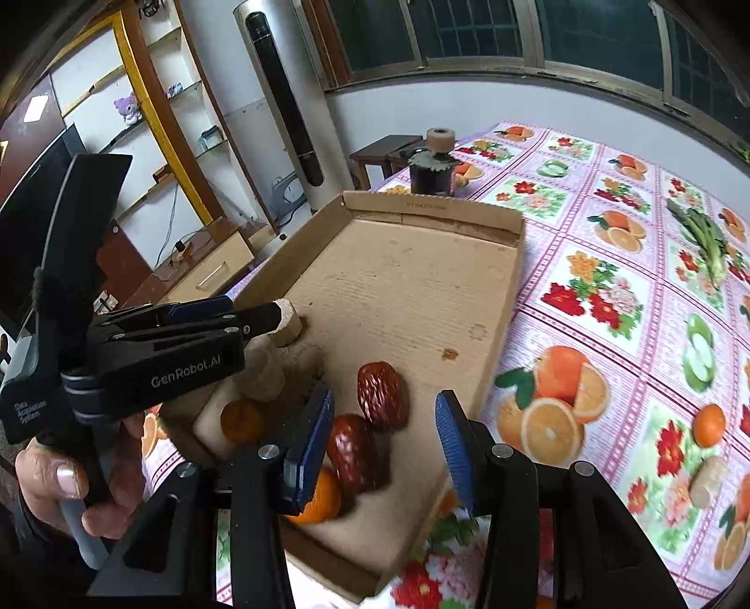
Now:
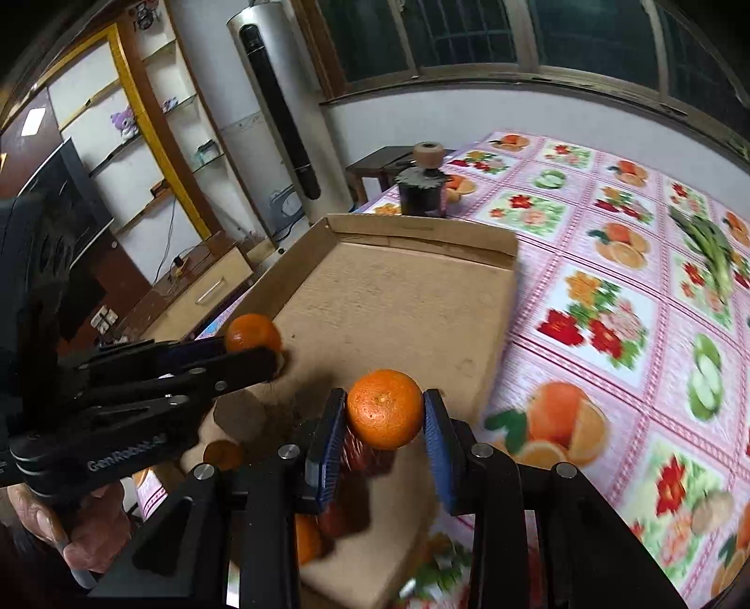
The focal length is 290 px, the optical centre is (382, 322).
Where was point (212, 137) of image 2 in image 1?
[216, 123]
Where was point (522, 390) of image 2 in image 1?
[529, 352]
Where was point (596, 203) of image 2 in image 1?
[597, 192]
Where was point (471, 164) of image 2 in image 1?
[478, 152]
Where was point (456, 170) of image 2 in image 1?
[463, 157]
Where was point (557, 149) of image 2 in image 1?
[560, 141]
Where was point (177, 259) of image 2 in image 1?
[178, 244]
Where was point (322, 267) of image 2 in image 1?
[337, 241]
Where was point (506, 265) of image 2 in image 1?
[514, 243]
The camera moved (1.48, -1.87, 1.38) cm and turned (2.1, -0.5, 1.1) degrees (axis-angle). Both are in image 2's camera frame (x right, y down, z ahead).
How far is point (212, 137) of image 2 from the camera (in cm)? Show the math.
In image 1: (216, 123)
Lens distortion: too large to triangulate
Estimated depth ≈ 130.1 cm
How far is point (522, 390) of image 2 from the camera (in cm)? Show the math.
In image 1: (529, 352)
Lens distortion: too large to triangulate
Estimated depth ≈ 17.3 cm
